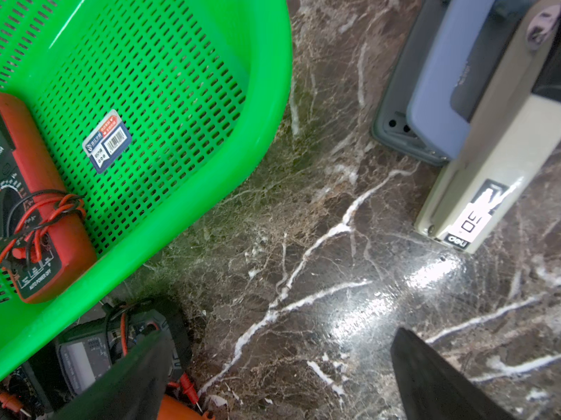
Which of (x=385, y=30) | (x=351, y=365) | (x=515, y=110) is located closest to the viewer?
(x=515, y=110)

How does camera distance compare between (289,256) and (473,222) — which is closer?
(473,222)

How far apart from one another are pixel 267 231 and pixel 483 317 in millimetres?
176

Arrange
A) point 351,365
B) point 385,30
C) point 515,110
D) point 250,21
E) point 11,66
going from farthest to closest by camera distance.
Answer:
1. point 11,66
2. point 351,365
3. point 385,30
4. point 515,110
5. point 250,21

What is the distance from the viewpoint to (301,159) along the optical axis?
0.194m

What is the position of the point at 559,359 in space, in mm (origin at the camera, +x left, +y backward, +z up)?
(-198, -168, -99)

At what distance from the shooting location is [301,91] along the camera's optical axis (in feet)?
0.614

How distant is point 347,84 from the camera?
0.179 metres

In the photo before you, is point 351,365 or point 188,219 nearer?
point 188,219

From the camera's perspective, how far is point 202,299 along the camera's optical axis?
232 millimetres

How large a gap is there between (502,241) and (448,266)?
3.8 centimetres

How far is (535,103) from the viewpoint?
0.382 ft

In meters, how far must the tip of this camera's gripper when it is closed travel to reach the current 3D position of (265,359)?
0.152

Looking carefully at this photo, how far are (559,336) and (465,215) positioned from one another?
0.402 ft

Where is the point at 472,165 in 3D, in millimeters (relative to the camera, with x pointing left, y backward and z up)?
(-114, -140, 25)

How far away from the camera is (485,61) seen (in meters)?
0.148

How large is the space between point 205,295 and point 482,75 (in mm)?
268

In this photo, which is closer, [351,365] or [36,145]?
[351,365]

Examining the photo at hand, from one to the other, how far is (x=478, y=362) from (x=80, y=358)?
0.342 m

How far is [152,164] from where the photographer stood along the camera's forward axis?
0.220 meters

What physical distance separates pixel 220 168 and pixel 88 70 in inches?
8.91

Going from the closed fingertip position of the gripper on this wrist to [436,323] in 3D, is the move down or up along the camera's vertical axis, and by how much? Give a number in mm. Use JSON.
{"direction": "down", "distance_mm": 32}

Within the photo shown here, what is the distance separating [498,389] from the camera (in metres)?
0.179

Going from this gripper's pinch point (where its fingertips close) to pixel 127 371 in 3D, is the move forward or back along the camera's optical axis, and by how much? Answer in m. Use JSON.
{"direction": "back", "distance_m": 0.024}

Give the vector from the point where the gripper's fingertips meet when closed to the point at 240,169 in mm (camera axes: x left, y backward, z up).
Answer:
(18, -9, 67)

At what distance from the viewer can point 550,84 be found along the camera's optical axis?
0.364 ft

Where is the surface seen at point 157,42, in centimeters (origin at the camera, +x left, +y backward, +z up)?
(10.8, -20.8, 13.8)
